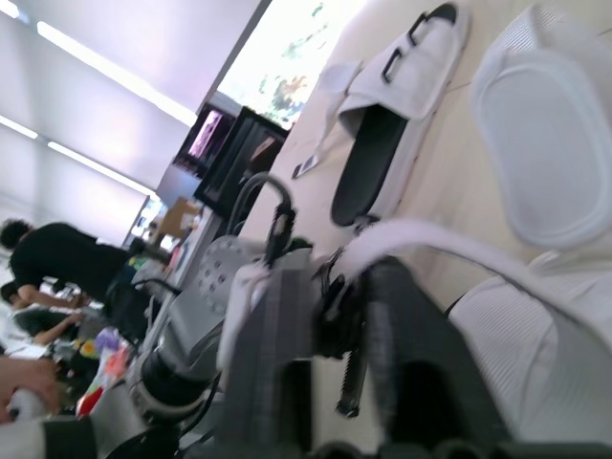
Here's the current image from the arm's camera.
Prompt: What is the distance between the camera and the point at x=529, y=360, in cm? Roughly is fine. Use a full sentence.
Response: The point at x=529, y=360 sits 15 centimeters from the camera.

Prompt: What is the distance between the camera and the point at x=536, y=106, in cm? Roughly is fine. Use a full sentence.
Response: The point at x=536, y=106 sits 15 centimeters from the camera.

Prompt: What is the distance between the camera and the point at x=426, y=144, in cm? Roughly is fine. Use a full sentence.
Response: The point at x=426, y=144 sits 33 centimeters from the camera.

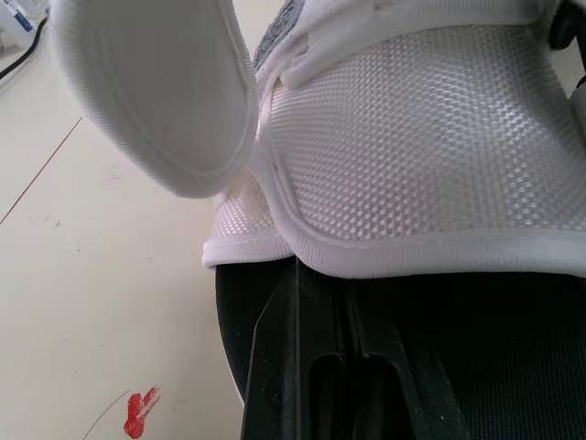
Prompt: What is the distance between the camera and the point at x=292, y=31, in cm? Roughly is fine. Use a full sentence.
Response: The point at x=292, y=31 sits 9 centimeters from the camera.

Prompt: What is the distance between the camera and the black footbed @ x=523, y=330, in cm? Roughly is fine. Use a full sentence.
Response: The black footbed @ x=523, y=330 sits 7 centimeters from the camera.

Prompt: What is the distance between the camera and the point at x=35, y=194, in cm? Roughly is fine. Use a full sentence.
Response: The point at x=35, y=194 sits 20 centimeters from the camera.

